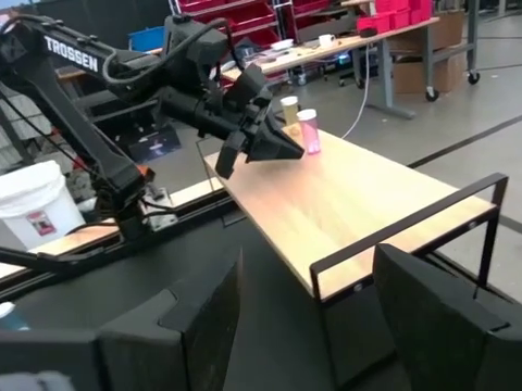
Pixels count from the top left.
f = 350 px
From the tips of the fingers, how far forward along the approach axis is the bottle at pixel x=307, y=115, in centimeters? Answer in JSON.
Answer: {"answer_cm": 43.0}
